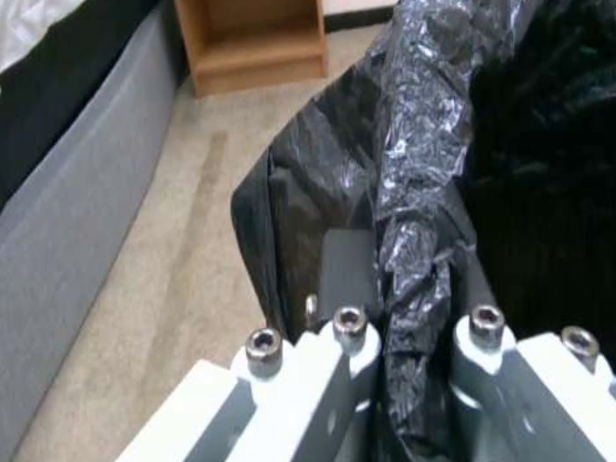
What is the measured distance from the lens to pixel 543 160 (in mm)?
182

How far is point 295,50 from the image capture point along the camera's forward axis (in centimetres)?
127.4

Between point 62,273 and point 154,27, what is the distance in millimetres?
667

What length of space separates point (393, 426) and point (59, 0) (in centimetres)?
83.4

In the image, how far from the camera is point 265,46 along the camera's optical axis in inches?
52.39

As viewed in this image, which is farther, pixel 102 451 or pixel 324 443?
pixel 102 451

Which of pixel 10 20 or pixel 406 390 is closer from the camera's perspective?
pixel 406 390

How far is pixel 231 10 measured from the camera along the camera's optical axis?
149.1 centimetres

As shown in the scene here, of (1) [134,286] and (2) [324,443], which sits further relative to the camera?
(1) [134,286]

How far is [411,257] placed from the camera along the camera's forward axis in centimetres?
9.6

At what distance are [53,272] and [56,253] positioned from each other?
0.075 ft

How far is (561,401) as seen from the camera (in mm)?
65

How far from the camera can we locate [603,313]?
209 mm

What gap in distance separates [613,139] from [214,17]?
1.500 m

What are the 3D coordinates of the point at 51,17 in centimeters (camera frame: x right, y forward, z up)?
(-40.9, 71.8, 25.7)

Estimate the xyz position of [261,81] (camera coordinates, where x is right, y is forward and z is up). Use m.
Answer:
(-0.137, 1.302, 0.338)

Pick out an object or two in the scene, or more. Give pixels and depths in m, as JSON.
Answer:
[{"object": "bag", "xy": [421, 196], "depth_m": 0.103}]

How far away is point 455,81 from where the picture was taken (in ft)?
0.381
